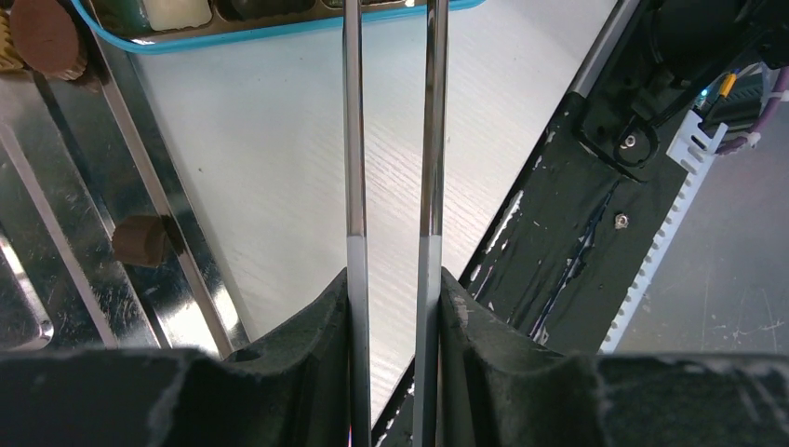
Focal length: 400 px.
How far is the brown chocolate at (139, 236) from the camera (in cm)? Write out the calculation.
Physical span ≈ 2.4 cm
Endpoints: (137, 264), (141, 215)
Apparent span = sqrt((141 - 137)^2 + (264 - 215)^2) = 49 px
Depth = focal length * physical span / apparent span = 400 * 2.4 / 49 = 19.6 cm
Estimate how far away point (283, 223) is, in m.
0.23
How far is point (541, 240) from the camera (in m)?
0.27
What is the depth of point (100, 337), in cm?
20.6
